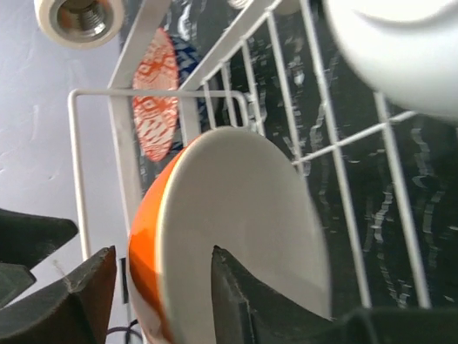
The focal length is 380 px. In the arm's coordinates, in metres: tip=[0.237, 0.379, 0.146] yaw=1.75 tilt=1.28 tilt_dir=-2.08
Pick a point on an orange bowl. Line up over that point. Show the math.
Orange bowl: at (227, 199)
Spot straight below the gripper: (258, 244)
Gap right in the image ≈ -0.004 m
Gap up in the image ≈ 0.020 m
Image right, in the arm's axes = (cos(yaw), sin(yaw)) = (cos(1.75), sin(1.75)) = (-0.178, 0.984)
Image up, in the arm's axes = (-sin(yaw), cos(yaw)) = (-0.984, -0.178)
Move = gap right × image right + gap up × image up = -0.004 × (-0.178, 0.984) + 0.020 × (-0.984, -0.178) = (-0.019, -0.007) m
Goal = tip + move = (0.237, 0.379) + (-0.019, -0.007) = (0.218, 0.372) m
Length of the move = √((-0.019)² + (-0.007)²) = 0.02025 m
Lined up before moving (within 0.02 m)? 0.02025 ≥ 0.02, so no
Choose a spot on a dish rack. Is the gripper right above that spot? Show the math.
Dish rack: at (245, 21)
Spot straight below the gripper: (258, 244)
Gap right in the image ≈ -0.063 m
Gap up in the image ≈ 0.109 m
Image right, in the arm's axes = (cos(yaw), sin(yaw)) = (cos(1.75), sin(1.75)) = (-0.178, 0.984)
Image up, in the arm's axes = (-sin(yaw), cos(yaw)) = (-0.984, -0.178)
Move = gap right × image right + gap up × image up = -0.063 × (-0.178, 0.984) + 0.109 × (-0.984, -0.178) = (-0.096, -0.081) m
Goal = tip + move = (0.237, 0.379) + (-0.096, -0.081) = (0.141, 0.298) m
Length of the move = √((-0.096)² + (-0.081)²) = 0.126 m
Lined up (within 0.02 m)? 0.126 ≥ 0.02, so no
